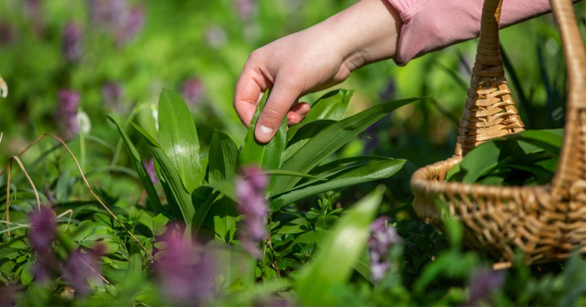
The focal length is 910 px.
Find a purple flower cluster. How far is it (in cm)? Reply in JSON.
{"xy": [252, 207], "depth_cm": 63.4}
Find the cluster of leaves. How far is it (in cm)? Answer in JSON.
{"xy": [512, 160], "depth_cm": 70.9}
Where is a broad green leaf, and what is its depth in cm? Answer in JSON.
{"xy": [332, 142], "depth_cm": 81.6}
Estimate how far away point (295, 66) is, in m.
0.811
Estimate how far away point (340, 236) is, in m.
0.619
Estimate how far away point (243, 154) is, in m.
0.800
